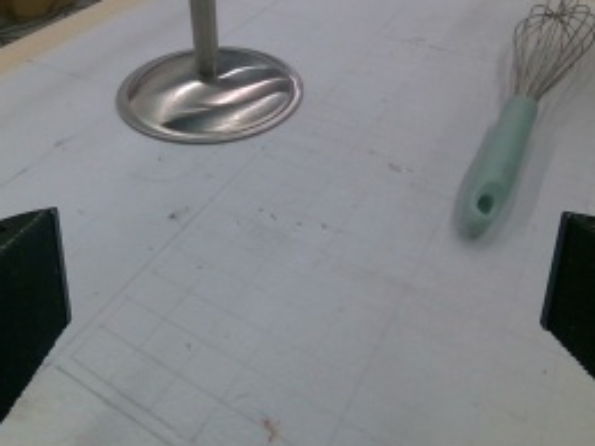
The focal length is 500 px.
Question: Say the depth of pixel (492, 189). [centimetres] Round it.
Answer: 29 cm

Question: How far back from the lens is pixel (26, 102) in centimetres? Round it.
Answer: 38 cm

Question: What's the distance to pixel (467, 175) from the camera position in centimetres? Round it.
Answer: 33 cm

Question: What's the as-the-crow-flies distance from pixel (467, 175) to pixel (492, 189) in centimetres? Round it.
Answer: 4 cm

